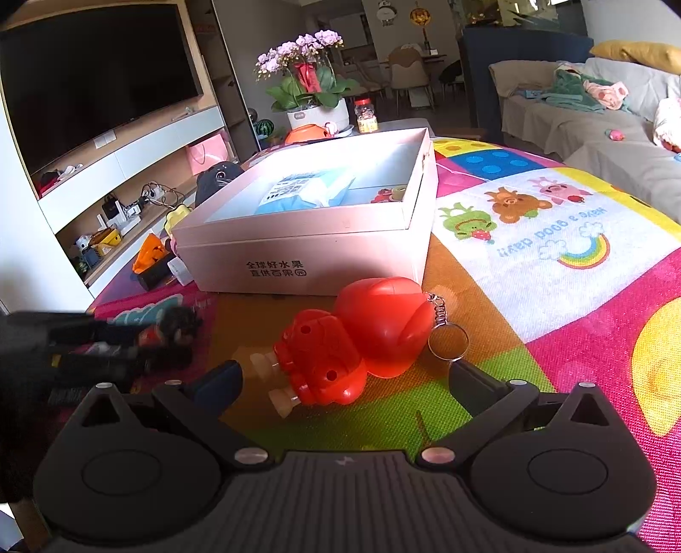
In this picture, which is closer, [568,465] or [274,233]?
[568,465]

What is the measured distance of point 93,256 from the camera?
1331mm

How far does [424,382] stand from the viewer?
6.02 inches

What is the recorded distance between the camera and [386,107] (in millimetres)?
3744

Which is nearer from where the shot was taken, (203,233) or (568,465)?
(568,465)

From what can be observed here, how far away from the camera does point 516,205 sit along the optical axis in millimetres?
258

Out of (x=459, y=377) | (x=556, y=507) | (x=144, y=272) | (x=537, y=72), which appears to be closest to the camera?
(x=556, y=507)

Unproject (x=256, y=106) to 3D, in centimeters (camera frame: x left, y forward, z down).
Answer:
(94.2, 289.5, -189.9)

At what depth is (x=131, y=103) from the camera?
145.9 centimetres

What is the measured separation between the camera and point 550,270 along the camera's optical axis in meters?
0.186

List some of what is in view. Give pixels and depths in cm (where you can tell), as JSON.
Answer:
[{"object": "blue packet", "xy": [298, 192], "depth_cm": 29.2}, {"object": "small toy", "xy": [390, 195]}, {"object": "yellow toy", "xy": [177, 217]}, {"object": "dark bag", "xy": [215, 179], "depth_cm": 31.5}, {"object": "key ring", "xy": [448, 340]}, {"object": "jar", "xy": [366, 115], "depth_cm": 116.8}]

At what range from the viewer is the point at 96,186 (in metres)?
1.282

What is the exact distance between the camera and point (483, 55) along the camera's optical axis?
1.496 m

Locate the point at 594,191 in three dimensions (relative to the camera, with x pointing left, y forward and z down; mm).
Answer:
(-257, 240, -97)

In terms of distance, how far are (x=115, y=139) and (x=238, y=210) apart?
1.954m

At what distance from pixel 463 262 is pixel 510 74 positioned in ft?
6.236

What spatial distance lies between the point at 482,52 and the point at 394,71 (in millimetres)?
1985

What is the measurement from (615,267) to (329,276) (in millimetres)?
208
